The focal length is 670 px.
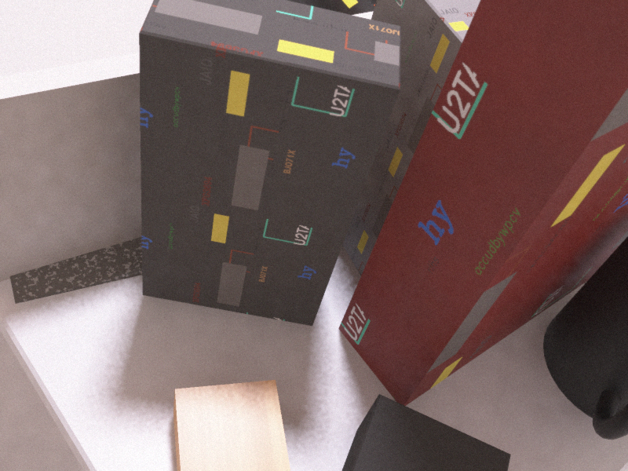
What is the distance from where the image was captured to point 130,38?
1.602ft

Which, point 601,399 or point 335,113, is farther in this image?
point 601,399

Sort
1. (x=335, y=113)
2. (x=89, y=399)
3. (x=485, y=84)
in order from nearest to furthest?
(x=485, y=84) < (x=335, y=113) < (x=89, y=399)

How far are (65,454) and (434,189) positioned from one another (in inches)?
36.19

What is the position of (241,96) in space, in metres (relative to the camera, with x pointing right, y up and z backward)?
(-0.027, 0.052, -0.249)

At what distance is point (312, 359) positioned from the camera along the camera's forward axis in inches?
14.14

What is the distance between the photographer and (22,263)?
0.350 meters

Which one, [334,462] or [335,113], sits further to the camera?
[334,462]

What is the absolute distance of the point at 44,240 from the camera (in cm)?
34.5

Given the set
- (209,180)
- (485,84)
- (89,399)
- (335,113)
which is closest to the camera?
(485,84)

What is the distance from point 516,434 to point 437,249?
0.138 metres

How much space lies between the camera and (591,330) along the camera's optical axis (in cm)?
34.7

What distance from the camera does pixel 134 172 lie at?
0.340 m

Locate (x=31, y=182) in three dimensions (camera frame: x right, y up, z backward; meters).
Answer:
(-0.131, 0.024, -0.310)

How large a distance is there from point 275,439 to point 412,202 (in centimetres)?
12.2

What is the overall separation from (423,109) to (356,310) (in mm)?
110

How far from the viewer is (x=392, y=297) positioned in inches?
12.52

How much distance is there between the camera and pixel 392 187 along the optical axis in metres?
0.340

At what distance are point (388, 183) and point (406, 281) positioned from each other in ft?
0.202

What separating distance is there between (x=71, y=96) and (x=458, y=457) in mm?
228

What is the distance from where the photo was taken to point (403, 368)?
33.4 cm

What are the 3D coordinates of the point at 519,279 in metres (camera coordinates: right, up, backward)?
(0.088, -0.019, -0.289)
